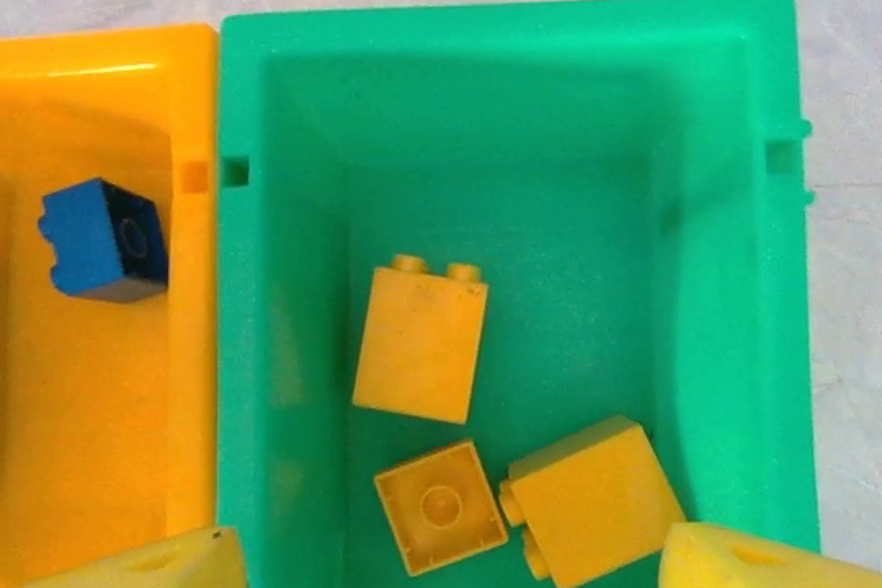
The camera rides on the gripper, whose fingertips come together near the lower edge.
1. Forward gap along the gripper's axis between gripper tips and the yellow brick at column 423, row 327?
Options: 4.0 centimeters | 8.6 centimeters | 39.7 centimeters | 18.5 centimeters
8.6 centimeters
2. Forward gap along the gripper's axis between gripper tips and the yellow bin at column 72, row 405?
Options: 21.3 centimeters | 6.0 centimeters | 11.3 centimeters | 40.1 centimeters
11.3 centimeters
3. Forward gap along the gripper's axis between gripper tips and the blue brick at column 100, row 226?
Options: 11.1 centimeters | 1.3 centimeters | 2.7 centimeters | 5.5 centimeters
11.1 centimeters
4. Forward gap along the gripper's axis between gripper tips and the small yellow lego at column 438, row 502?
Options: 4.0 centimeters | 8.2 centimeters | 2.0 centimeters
8.2 centimeters
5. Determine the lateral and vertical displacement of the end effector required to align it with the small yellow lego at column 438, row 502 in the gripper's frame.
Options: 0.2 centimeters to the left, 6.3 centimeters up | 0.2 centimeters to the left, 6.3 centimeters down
0.2 centimeters to the left, 6.3 centimeters down
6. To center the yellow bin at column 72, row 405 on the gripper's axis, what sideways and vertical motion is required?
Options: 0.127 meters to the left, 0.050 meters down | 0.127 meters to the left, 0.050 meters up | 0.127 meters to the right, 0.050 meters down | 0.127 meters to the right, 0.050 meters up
0.127 meters to the left, 0.050 meters down
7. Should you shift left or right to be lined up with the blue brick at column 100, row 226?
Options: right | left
left
